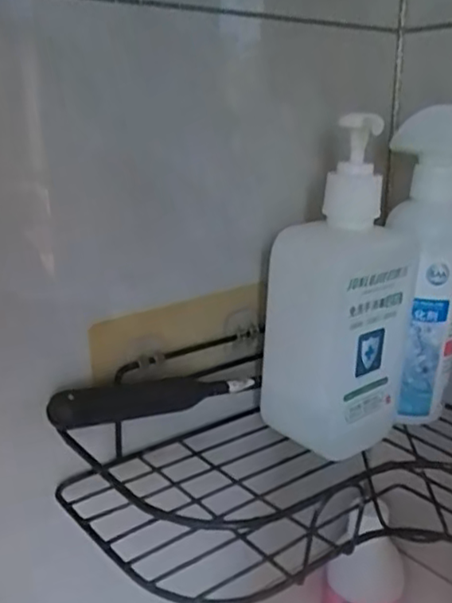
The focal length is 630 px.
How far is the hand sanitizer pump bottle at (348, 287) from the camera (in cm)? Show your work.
Edge pixels: (359, 113), (328, 460)
Actual size ≈ 21.2 cm
Size in pixels = √((359 − 328)² + (460 − 113)²) = 348 px
Depth = focal length × actual size ÷ size in pixels = 630 × 21.2 ÷ 348 = 38.4 cm
